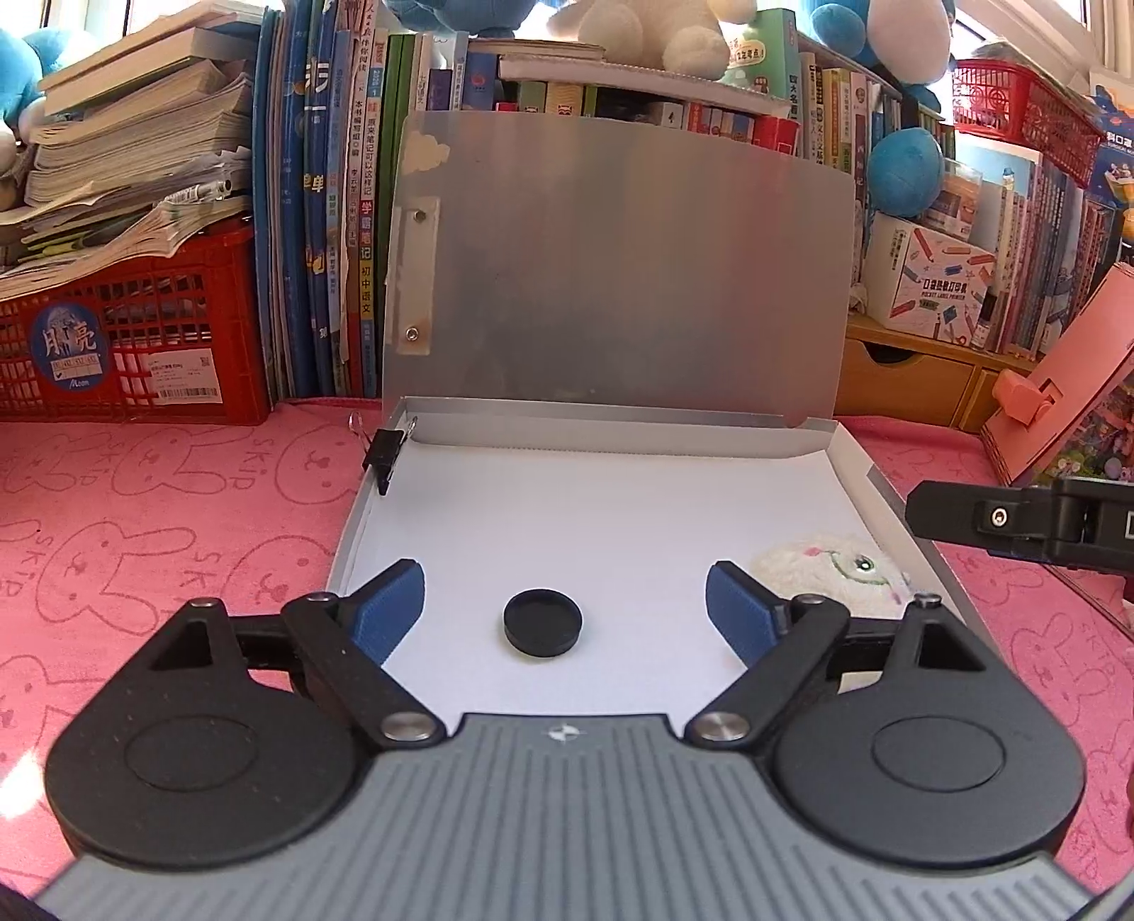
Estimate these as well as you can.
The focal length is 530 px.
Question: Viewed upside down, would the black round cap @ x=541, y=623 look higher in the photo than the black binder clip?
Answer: yes

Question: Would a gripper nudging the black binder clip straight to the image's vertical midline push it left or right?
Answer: right

